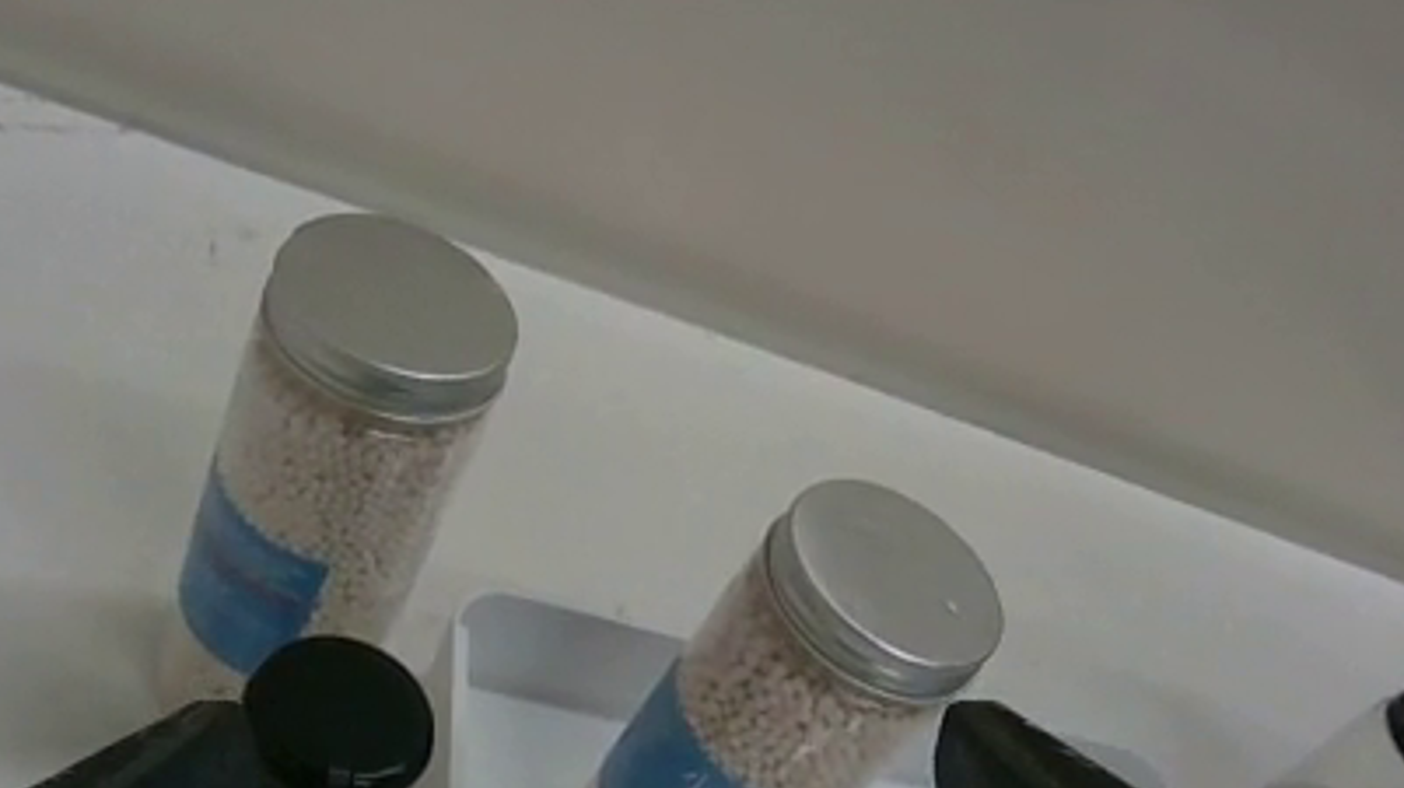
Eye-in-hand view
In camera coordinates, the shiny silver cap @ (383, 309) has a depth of 303 millimeters.
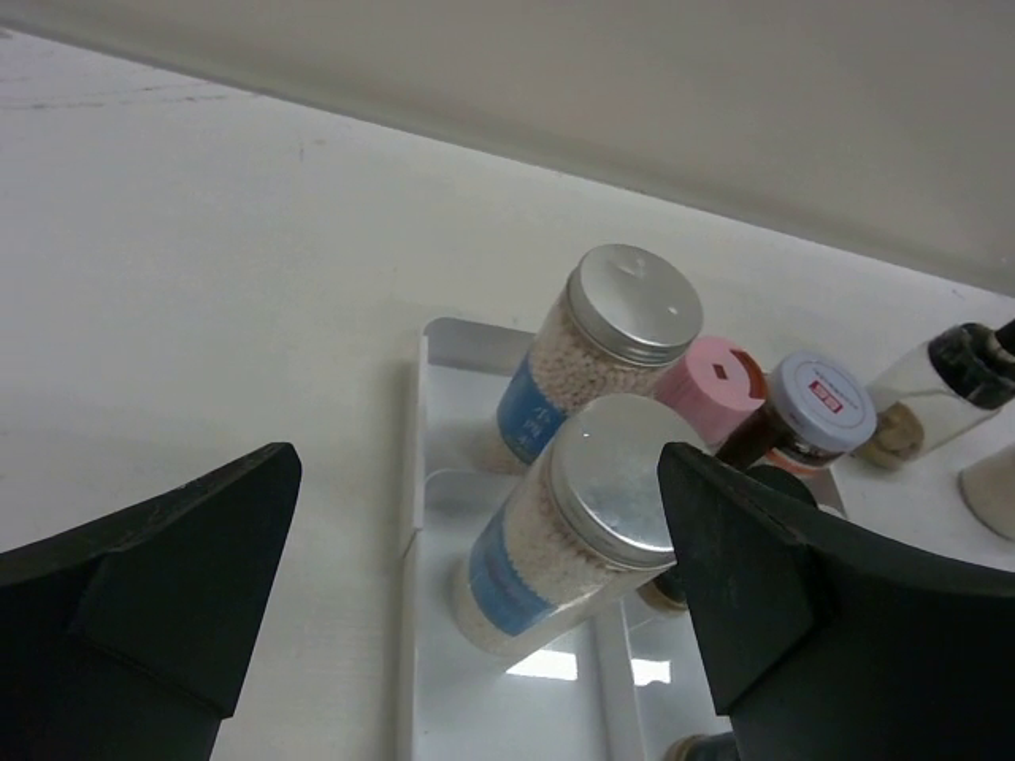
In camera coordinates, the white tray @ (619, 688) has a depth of 297 millimeters.
